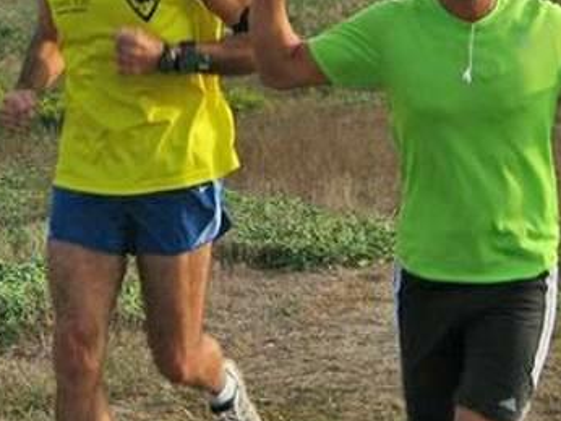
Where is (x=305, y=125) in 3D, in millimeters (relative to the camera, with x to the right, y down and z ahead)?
(261, -885, 13783)

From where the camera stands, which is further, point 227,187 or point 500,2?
point 227,187

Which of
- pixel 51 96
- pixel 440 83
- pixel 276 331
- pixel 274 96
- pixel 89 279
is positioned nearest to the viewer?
pixel 440 83

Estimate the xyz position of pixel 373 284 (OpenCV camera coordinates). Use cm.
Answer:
(52, 41, 735)

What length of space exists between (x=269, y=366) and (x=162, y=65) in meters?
2.38

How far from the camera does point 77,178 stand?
4.03 m

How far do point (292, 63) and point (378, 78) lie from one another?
0.24 m

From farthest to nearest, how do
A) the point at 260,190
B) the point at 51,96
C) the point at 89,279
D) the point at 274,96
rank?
the point at 274,96 → the point at 51,96 → the point at 260,190 → the point at 89,279

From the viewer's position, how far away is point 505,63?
3.41 metres

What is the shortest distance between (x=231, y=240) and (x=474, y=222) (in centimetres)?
455

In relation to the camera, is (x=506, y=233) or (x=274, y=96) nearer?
(x=506, y=233)

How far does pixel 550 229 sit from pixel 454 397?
53 centimetres

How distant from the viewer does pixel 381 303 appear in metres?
6.97

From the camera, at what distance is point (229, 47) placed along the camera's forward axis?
3940mm

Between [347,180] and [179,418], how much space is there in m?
4.90

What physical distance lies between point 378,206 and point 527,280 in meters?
5.80

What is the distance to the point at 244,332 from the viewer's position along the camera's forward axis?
21.2 ft

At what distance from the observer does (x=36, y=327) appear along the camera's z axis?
6.25 meters

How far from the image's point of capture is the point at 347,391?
5.54 metres

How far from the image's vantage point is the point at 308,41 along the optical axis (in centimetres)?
362

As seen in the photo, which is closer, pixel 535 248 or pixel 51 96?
pixel 535 248

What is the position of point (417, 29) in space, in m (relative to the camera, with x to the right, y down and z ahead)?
(0.36, -0.47, 3.47)

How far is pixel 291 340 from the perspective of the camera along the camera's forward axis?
633 centimetres
